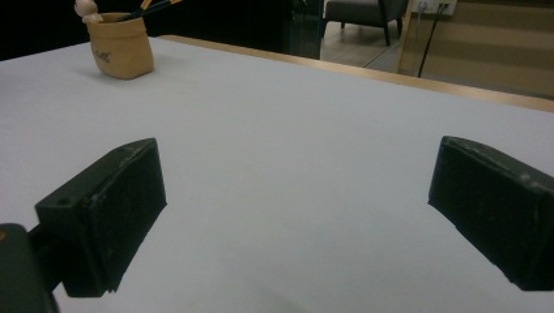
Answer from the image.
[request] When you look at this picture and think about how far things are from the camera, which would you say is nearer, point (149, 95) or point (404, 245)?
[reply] point (404, 245)
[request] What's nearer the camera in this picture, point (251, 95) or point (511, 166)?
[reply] point (511, 166)
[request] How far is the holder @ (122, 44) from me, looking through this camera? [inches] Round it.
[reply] 15
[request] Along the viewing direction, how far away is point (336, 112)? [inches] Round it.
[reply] 13
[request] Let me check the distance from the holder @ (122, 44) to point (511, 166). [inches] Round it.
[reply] 17
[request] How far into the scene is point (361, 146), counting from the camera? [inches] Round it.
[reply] 10
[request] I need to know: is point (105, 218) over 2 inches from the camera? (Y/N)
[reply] Y.
